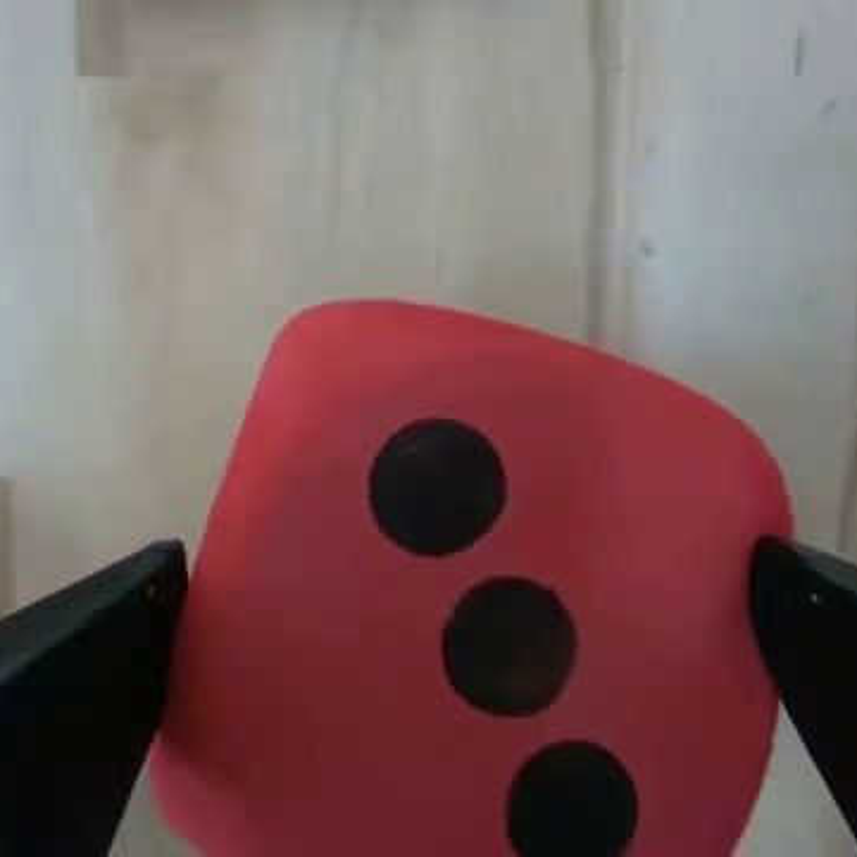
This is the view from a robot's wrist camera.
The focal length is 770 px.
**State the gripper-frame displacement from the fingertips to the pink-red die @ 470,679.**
left by 0.2 cm / down by 0.9 cm / back by 1.3 cm

